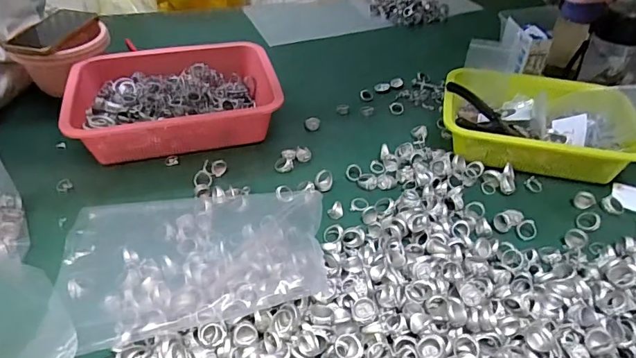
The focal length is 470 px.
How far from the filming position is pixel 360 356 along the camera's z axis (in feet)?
1.39

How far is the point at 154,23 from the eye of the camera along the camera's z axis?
1.07 meters

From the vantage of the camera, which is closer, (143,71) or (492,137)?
(492,137)

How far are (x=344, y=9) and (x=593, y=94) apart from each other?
2.111 feet

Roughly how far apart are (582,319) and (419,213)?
8.15 inches

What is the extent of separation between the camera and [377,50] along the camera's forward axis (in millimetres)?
1022

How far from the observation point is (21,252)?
0.55m

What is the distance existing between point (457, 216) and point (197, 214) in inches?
13.07

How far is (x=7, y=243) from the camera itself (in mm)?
544

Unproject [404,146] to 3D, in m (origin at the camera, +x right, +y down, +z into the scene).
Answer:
(0.131, -0.050, 0.706)

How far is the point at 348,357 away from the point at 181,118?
16.30 inches

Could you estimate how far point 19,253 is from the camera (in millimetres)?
547

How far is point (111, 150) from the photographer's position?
2.129 feet

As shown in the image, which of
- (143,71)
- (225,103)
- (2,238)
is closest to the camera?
(2,238)

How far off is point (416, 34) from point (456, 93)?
382 mm

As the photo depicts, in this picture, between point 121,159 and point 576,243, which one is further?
point 121,159

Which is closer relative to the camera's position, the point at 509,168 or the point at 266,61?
the point at 509,168

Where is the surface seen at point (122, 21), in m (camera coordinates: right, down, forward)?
(-0.440, -0.354, 1.052)

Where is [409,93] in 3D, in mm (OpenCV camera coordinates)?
(166, -156, 848)

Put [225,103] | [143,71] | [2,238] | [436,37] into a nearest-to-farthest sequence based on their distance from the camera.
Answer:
[2,238], [225,103], [143,71], [436,37]

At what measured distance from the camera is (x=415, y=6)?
3.736 feet

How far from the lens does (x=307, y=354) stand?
420 millimetres

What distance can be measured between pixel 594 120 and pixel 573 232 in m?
0.24
